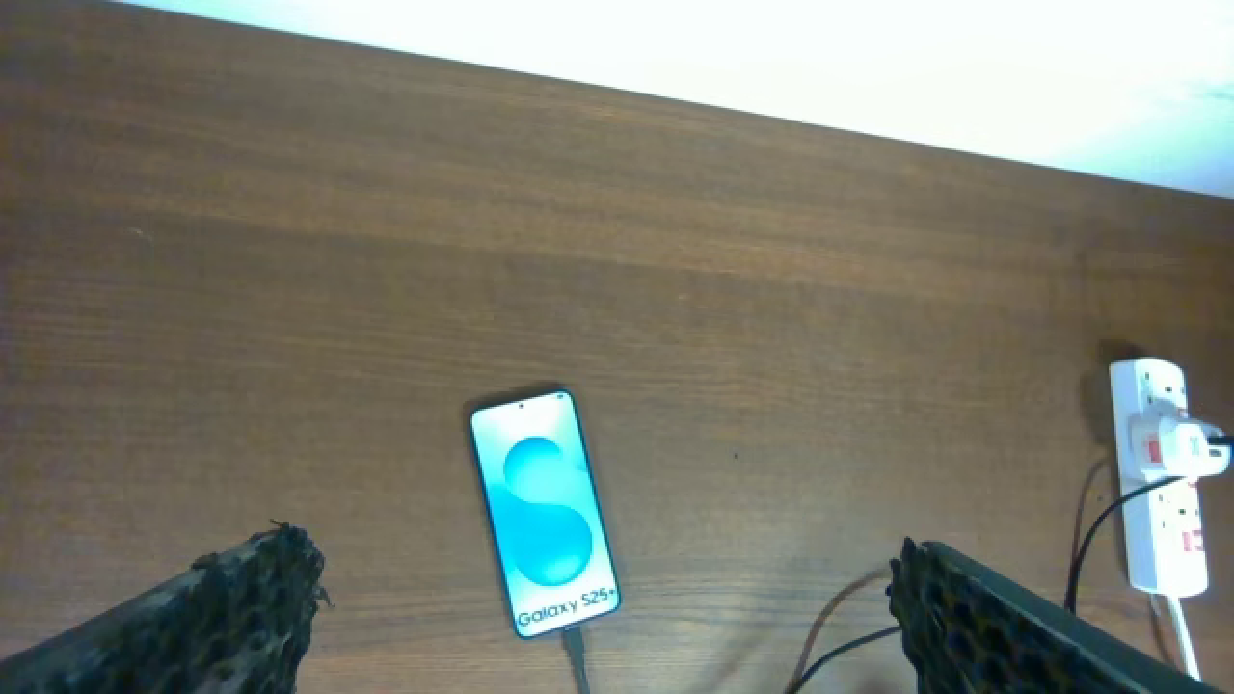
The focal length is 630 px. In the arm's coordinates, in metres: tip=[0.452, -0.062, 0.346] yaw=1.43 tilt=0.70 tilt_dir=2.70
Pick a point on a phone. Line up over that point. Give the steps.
Phone: pixel (560, 577)
Going straight down, the gripper lands at: (492, 501)
Offset right in the image ≈ 0.049 m
Offset up in the image ≈ -0.051 m
Image right, in the arm's axes = (cos(yaw), sin(yaw)) = (cos(1.43), sin(1.43)) = (0.140, 0.990)
Image up, in the arm's axes = (-sin(yaw), cos(yaw)) = (-0.990, 0.140)
Move = offset right · image right + offset up · image up = 0.049 · (0.140, 0.990) + (-0.051) · (-0.990, 0.140) = (0.057, 0.041) m
New position = tip + move = (0.452, -0.062) + (0.057, 0.041) = (0.509, -0.021) m
Distance to move = √(0.057² + 0.041²) = 0.070 m
Already lined up (within 0.02 m)? 0.070 ≥ 0.02, so no
